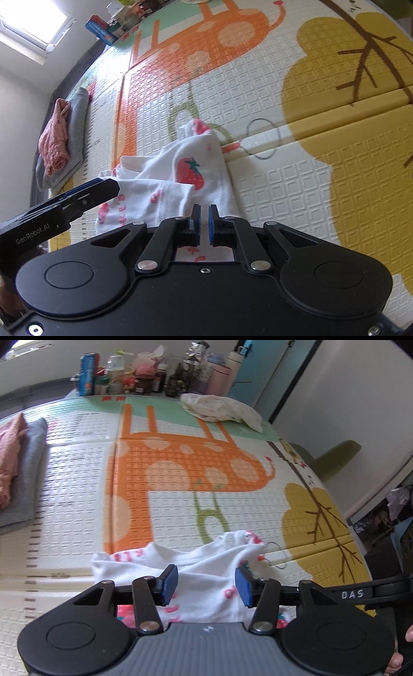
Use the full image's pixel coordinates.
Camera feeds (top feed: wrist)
Operator: I want to know how far pixel (85, 58) is from the camera. Reply in plain English.
Robot: Close to 1.265 m.
Operator: Please compute the straight-line distance between pixel (353, 96) and the white garment located at (165, 186). Reply in plain English.
Robot: My estimate is 0.250 m.
Operator: Check: pixel (53, 177) nearer than 0.8 m to camera?
Robot: Yes.
Operator: Depth-wise, pixel (336, 235) or pixel (353, 96): which comes first? Reply in plain English.
Robot: Pixel (336, 235) is closer.
Operator: How far from the camera would you say pixel (264, 261) is? Reply in plain English.
Robot: Looks like 0.056 m.
Operator: How far does the white garment located at (165, 186) lie from the point of view of this shot? Reply in plain English.
Robot: The white garment located at (165, 186) sits about 0.213 m away.
